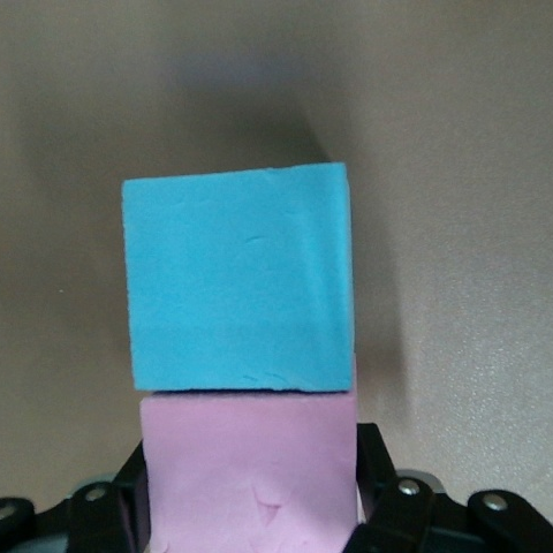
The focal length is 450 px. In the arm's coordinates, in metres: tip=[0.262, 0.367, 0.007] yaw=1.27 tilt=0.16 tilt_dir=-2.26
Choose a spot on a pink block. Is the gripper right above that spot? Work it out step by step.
Pink block: at (251, 471)
Spot straight below the gripper: (264, 440)
Error right in the picture ≈ 0.005 m, after correcting for the viewing angle (in raw pixels, the point is left of the landing spot)
Error up in the picture ≈ 0.010 m, after correcting for the viewing angle (in raw pixels, the point is below the landing spot)
Picture right, in the arm's axes = (cos(yaw), sin(yaw)) = (cos(1.27), sin(1.27)) = (0.296, 0.955)
Picture up, in the arm's axes = (-sin(yaw), cos(yaw)) = (-0.955, 0.296)
Move = error right × picture right + error up × picture up = 0.005 × (0.296, 0.955) + 0.010 × (-0.955, 0.296) = (-0.008, 0.008) m
Goal = tip + move = (0.262, 0.367) + (-0.008, 0.008) = (0.254, 0.375) m
Distance to move = √((-0.008)² + 0.008²) = 0.011 m
Lined up (within 0.02 m)? 0.011 < 0.02, so yes
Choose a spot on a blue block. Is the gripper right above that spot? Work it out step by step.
Blue block: at (239, 256)
Spot straight below the gripper: (264, 440)
Error right in the picture ≈ 0.004 m
Error up in the picture ≈ 0.068 m
Picture right, in the arm's axes = (cos(yaw), sin(yaw)) = (cos(1.27), sin(1.27)) = (0.296, 0.955)
Picture up, in the arm's axes = (-sin(yaw), cos(yaw)) = (-0.955, 0.296)
Move = error right × picture right + error up × picture up = 0.004 × (0.296, 0.955) + 0.068 × (-0.955, 0.296) = (-0.064, 0.024) m
Goal = tip + move = (0.262, 0.367) + (-0.064, 0.024) = (0.198, 0.391) m
Distance to move = √((-0.064)² + 0.024²) = 0.068 m
Lined up (within 0.02 m)? 0.068 ≥ 0.02, so no
